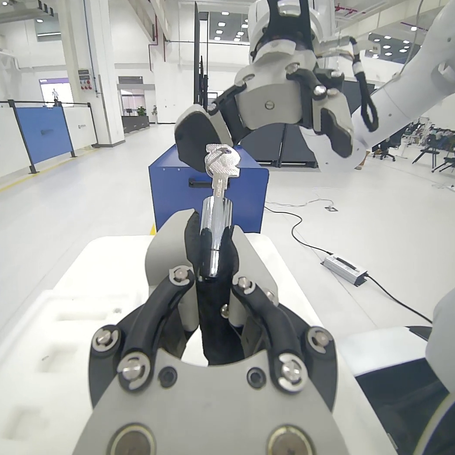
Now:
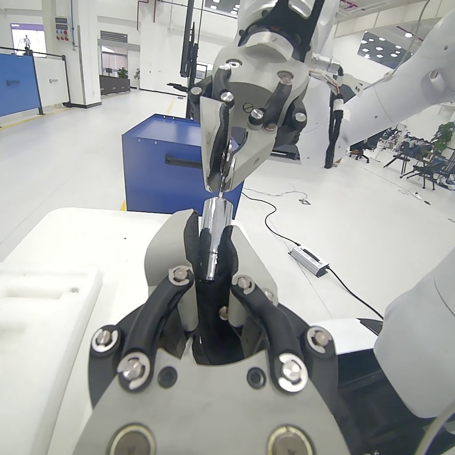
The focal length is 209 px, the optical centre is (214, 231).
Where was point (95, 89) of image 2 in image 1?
[119, 128]
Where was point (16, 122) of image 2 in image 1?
[52, 166]
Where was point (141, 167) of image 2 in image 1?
[167, 193]
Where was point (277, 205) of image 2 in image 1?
[302, 215]
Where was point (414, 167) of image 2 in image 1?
[445, 159]
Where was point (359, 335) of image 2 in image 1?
[410, 344]
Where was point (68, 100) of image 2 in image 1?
[96, 141]
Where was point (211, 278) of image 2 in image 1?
moved
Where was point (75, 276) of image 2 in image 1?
[117, 298]
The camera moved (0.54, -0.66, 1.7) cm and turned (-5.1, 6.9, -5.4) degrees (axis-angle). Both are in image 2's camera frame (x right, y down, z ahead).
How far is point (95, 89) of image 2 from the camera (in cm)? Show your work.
In image 1: (119, 128)
Lens distortion: too large to triangulate
Estimated depth ~ 522.9 cm
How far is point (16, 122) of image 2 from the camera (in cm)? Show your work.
In image 1: (52, 166)
Lens distortion: too large to triangulate
Estimated depth ~ 338.3 cm
